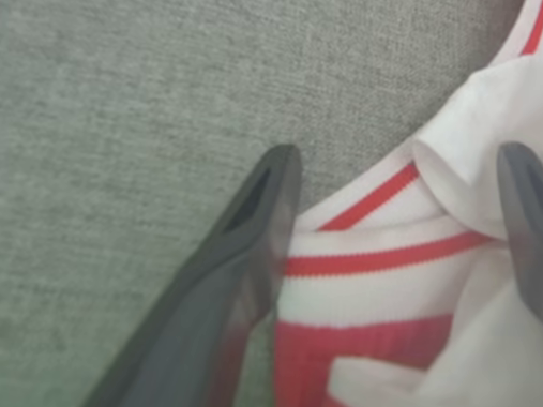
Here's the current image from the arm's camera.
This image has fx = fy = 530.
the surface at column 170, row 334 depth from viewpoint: 74 millimetres
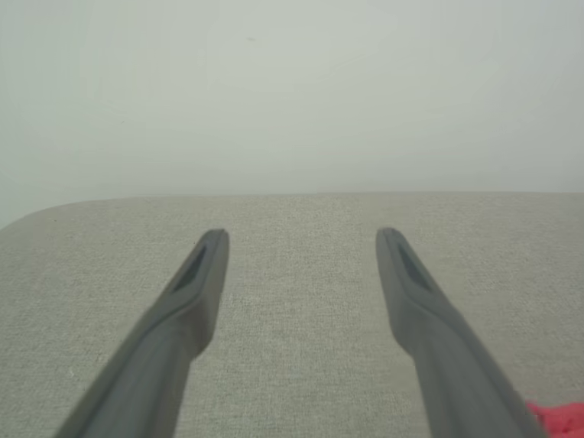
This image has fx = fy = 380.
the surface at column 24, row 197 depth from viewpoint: 679 millimetres
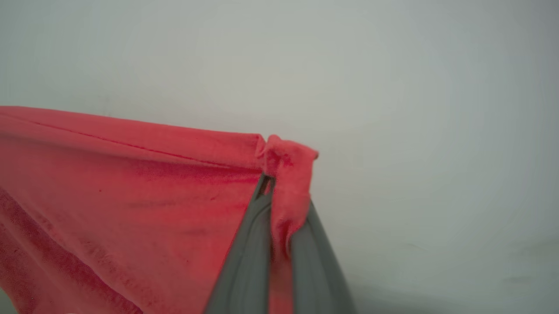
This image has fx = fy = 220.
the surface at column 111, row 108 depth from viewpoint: 354 millimetres
